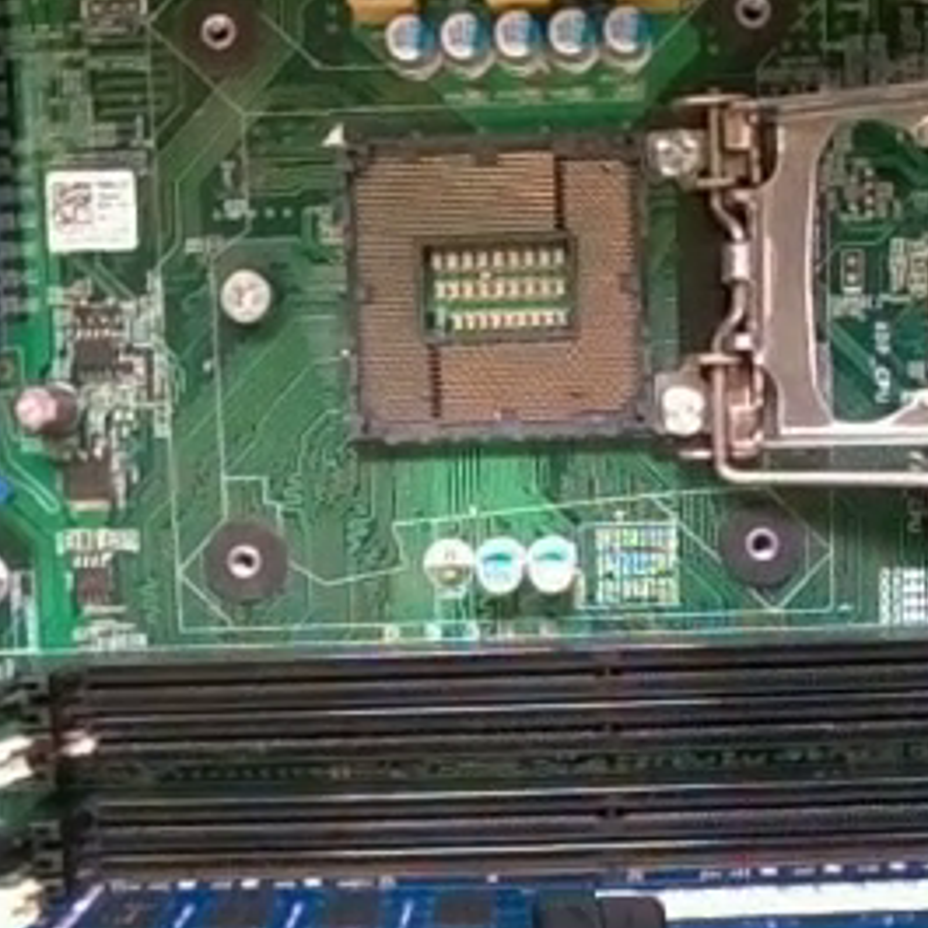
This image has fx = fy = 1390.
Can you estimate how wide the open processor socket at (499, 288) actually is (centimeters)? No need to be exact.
4
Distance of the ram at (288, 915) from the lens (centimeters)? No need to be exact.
19
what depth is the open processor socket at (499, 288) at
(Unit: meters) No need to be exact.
0.20
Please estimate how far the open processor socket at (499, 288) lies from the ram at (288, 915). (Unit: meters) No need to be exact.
0.09
